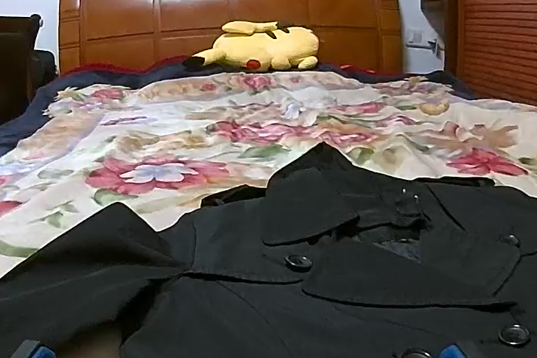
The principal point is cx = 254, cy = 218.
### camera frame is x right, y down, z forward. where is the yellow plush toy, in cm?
(3.7, -62.1, 153.9)

